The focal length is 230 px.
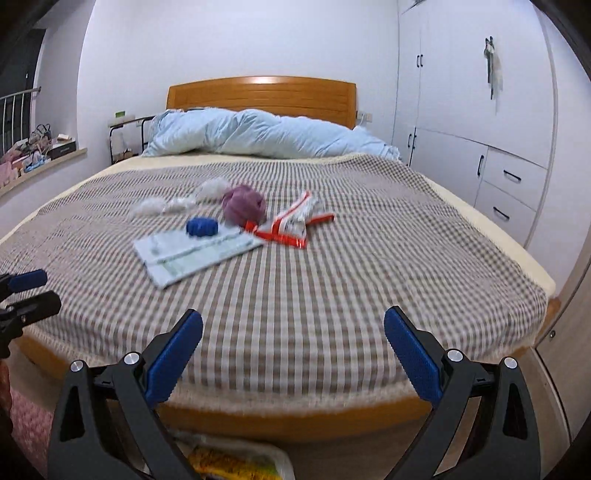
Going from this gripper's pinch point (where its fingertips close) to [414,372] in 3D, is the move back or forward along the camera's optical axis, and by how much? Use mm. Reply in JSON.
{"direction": "back", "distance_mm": 57}

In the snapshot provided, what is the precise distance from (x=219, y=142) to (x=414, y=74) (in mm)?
1749

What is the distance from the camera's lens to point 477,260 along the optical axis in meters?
0.32

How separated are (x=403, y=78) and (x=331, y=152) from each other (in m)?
1.61

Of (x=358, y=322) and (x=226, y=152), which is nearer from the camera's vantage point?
(x=358, y=322)

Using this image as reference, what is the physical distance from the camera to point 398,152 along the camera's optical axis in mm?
1015

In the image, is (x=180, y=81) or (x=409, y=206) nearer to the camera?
(x=409, y=206)

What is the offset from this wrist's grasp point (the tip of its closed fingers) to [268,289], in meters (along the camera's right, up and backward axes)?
(-0.029, -0.012, -0.117)

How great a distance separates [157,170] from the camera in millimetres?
772

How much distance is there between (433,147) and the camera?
4.362ft

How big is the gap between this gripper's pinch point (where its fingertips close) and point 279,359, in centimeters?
7.9

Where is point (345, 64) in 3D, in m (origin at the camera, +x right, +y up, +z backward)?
(0.478, 1.690, -1.595)

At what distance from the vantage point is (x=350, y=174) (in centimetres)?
75.1

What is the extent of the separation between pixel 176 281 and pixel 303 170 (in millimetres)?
629

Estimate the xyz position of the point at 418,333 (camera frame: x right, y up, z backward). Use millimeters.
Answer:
(53, -38, -81)

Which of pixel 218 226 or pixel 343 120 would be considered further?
pixel 343 120

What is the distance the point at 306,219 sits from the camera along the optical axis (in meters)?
0.35

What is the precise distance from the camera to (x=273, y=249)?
1.071 feet

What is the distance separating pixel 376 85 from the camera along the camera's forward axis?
66.65 inches

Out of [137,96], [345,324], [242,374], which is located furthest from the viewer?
[137,96]

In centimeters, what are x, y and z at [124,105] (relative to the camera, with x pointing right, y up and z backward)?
(-178.6, 146.5, -154.5)

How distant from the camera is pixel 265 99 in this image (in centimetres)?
170.7

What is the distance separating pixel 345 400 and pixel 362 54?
246.0cm

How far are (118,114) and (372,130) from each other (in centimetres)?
241.9

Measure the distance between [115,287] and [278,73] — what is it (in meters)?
2.15

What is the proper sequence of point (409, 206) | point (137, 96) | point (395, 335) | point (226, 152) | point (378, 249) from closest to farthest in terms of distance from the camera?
point (395, 335) < point (378, 249) < point (409, 206) < point (226, 152) < point (137, 96)

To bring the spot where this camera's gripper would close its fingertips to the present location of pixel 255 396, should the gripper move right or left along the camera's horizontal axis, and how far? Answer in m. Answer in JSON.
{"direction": "left", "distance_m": 0.036}
